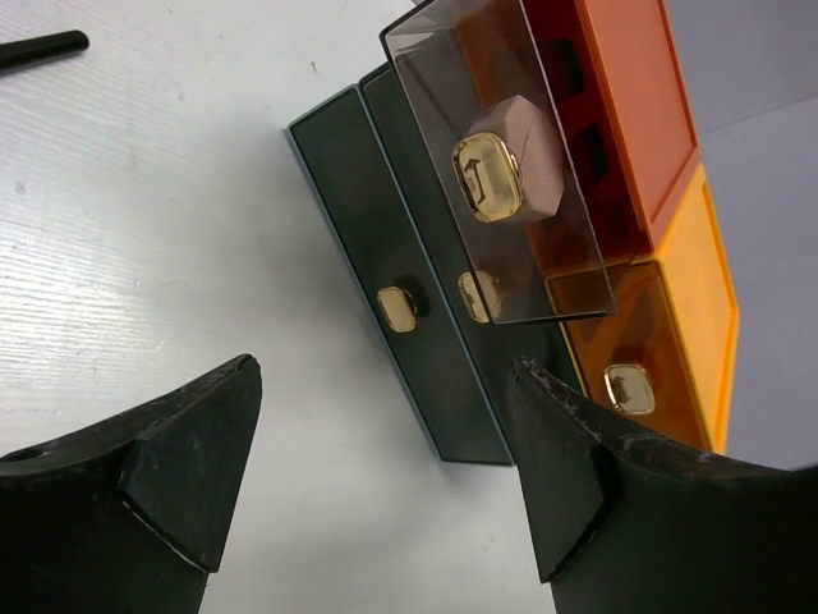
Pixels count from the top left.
Operator: From the wrist camera's view, if the gripper slides right, is it moving toward or away from the black brush at (x=38, y=49)?
Robot: away from
Operator: Seen from the camera, would moving rightward make the gripper's sideways miss of the black brush at (x=38, y=49) worse?
Robot: yes
Operator: Turned upside down, would this picture show the pink puff at (x=531, y=160) on the gripper's right?
Robot: no
Operator: If the picture were mirrored top-to-bottom, would the pink puff at (x=531, y=160) then sit nearer the bottom edge than the black brush at (x=38, y=49)?
Robot: no
